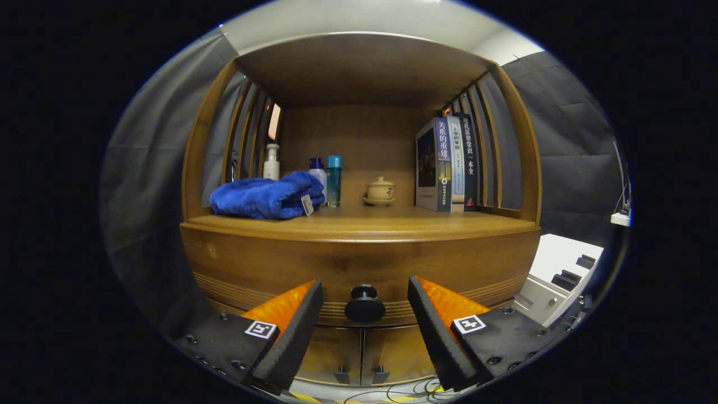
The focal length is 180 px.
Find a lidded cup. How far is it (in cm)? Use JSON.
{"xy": [380, 191], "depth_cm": 47.9}
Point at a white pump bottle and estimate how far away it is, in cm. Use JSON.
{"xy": [271, 163], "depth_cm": 44.8}
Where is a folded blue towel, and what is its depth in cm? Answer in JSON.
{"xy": [266, 196], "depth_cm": 22.6}
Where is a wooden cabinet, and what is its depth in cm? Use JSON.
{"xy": [359, 264], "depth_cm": 19.2}
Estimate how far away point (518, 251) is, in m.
0.207
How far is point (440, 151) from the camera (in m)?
0.373
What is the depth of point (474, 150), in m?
0.370
